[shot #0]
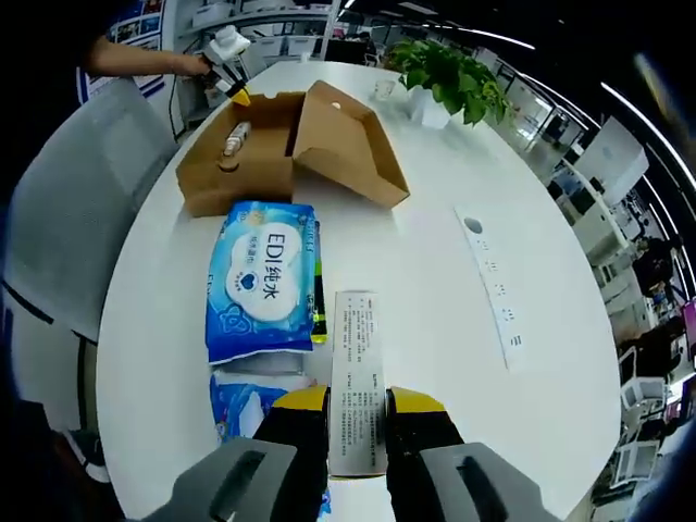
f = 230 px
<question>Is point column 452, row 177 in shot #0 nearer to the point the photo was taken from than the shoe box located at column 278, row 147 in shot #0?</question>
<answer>no</answer>
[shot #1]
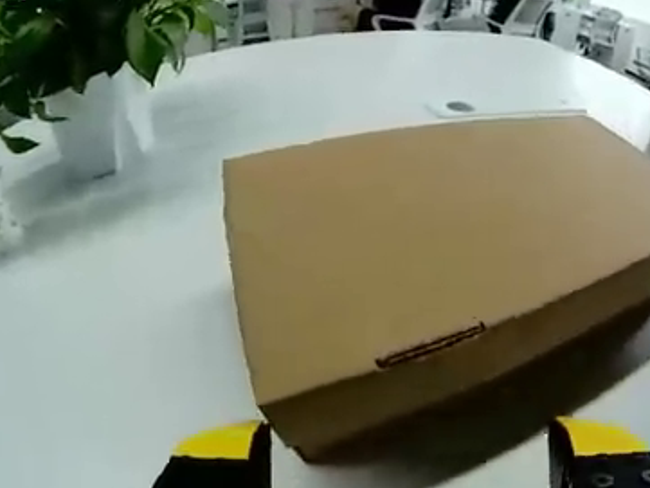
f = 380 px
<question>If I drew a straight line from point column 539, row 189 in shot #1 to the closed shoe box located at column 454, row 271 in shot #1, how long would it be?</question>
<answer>79 mm</answer>
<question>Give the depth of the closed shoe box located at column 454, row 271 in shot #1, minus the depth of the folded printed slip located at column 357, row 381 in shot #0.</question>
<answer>28 mm</answer>
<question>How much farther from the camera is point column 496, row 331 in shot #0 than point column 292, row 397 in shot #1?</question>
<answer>165 mm</answer>
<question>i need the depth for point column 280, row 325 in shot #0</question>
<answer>191 mm</answer>
